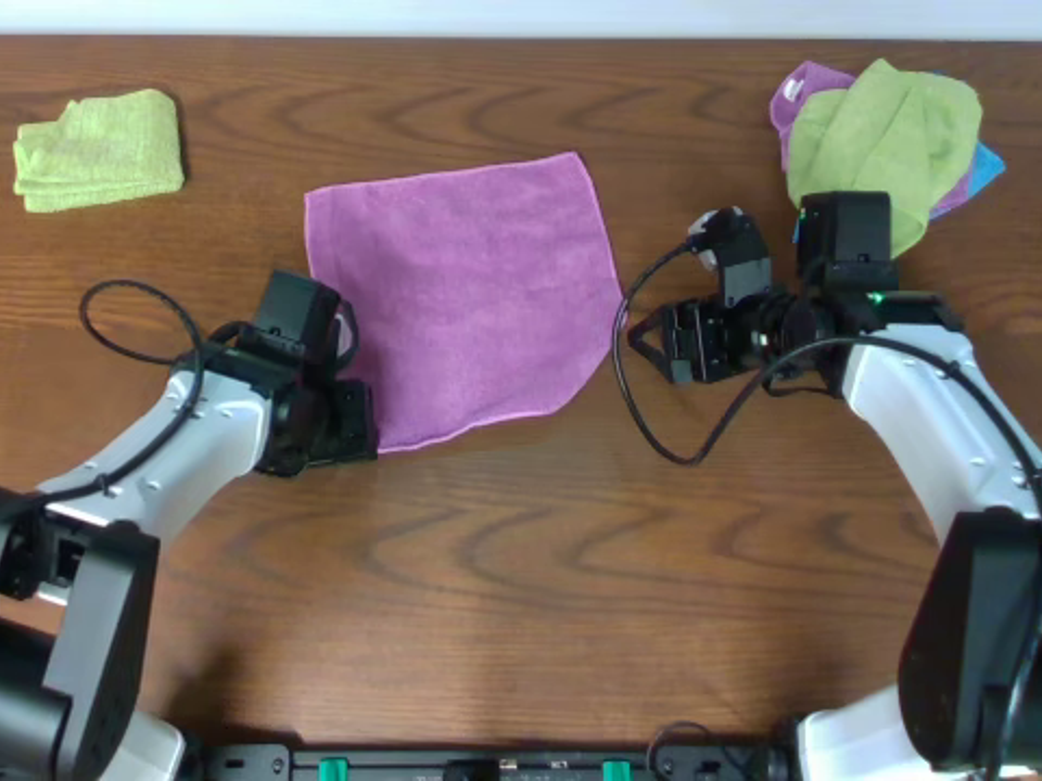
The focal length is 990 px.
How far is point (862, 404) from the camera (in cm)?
60.3
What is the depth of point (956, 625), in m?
0.450
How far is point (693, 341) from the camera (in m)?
0.786
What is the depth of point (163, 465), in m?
0.525
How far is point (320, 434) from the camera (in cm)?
77.6
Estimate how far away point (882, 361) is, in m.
0.580
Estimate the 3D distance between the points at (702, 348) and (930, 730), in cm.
35.2
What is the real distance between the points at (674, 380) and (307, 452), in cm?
29.7
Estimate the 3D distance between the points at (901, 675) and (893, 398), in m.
0.158
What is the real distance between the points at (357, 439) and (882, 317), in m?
0.403
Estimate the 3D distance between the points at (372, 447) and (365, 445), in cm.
0.7
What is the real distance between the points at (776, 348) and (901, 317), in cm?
13.2
